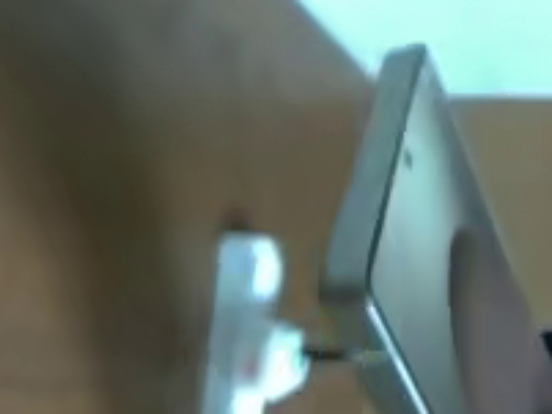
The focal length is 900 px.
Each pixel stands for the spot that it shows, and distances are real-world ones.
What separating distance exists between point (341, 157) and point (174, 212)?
37.3cm

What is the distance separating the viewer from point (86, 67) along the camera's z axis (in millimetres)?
465

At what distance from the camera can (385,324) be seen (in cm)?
13.5

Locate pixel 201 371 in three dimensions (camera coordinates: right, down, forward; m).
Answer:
(-0.049, 0.112, 0.624)

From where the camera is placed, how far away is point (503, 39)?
31.97 inches

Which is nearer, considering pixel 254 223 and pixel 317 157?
pixel 254 223

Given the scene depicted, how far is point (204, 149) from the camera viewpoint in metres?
0.605

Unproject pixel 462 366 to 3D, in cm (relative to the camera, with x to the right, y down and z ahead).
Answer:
(3.4, 2.9, 16.4)

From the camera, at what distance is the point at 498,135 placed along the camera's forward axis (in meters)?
1.006

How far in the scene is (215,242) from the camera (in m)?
0.630

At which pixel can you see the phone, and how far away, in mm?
[427, 267], 157 mm

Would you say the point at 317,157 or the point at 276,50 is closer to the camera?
the point at 276,50

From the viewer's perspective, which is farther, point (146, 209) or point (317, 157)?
point (317, 157)

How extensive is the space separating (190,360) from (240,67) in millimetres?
212

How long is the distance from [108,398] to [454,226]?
37.1 cm

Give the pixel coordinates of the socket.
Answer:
(240, 387)

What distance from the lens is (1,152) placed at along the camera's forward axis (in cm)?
40.6

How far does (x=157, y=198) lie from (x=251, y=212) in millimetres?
151

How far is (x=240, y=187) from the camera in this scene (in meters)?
0.667
